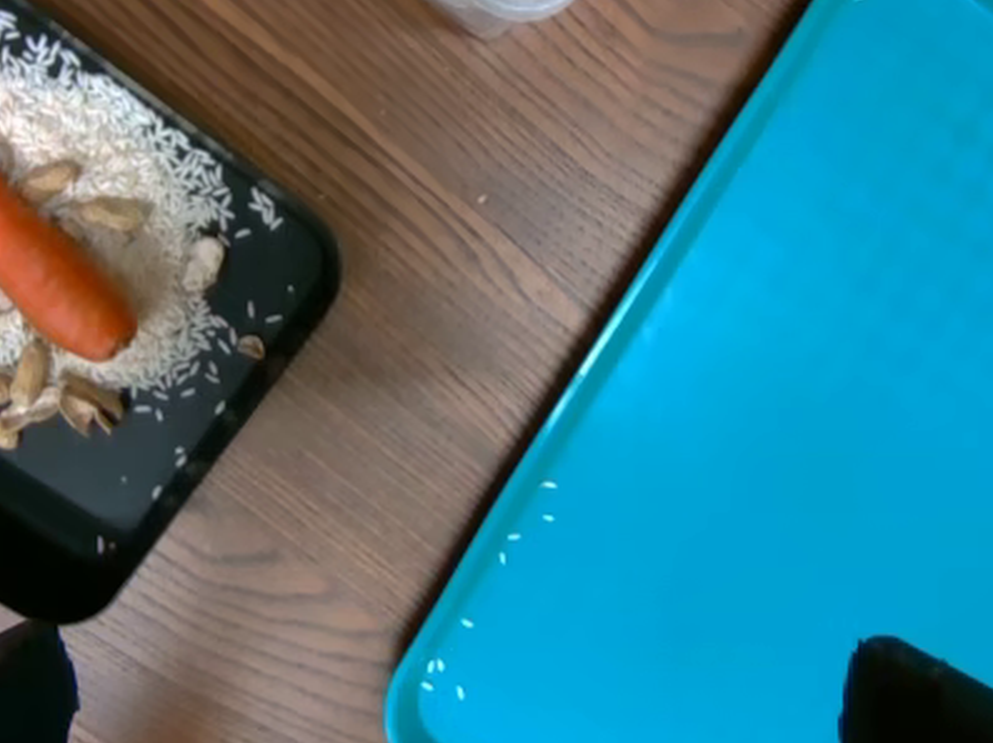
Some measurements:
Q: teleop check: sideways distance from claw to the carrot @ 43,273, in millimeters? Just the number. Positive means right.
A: -143
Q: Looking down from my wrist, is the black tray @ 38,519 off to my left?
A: Yep.
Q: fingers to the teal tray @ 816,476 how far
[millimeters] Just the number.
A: 301
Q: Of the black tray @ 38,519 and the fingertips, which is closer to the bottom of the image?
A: The fingertips.
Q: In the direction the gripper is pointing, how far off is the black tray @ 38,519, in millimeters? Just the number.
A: 199
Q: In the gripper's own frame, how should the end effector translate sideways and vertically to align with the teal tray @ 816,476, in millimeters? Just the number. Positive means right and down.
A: [155, 121]
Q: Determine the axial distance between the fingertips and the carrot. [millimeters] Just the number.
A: 194
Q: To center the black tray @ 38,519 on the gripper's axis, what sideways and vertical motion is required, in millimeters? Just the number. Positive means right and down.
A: [-172, 123]
